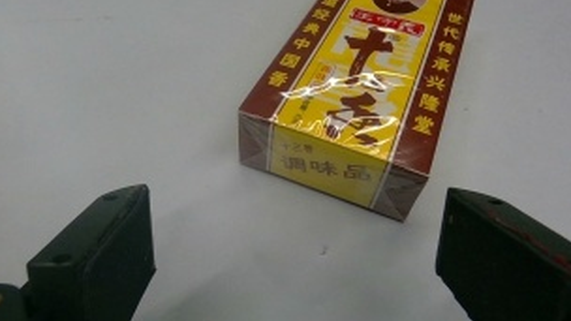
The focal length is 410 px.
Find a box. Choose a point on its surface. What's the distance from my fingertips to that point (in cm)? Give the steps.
Where the fingertips would meet: pixel (290, 215), depth ≈ 11.4 cm
Box: pixel (342, 109), depth ≈ 12.5 cm
Ahead = object depth - fingertip depth = 12.5 - 11.4 = 1.1 cm
Right of the fingertips ≈ 1.7 cm
Down from the fingertips ≈ -3.1 cm
Total distance = √(ahead² + right² + down²) = √(1.1² + 1.7² + (-3.1)²) = 3.7 cm
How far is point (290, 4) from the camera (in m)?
0.21
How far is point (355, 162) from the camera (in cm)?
11.8
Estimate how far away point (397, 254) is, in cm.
12.3
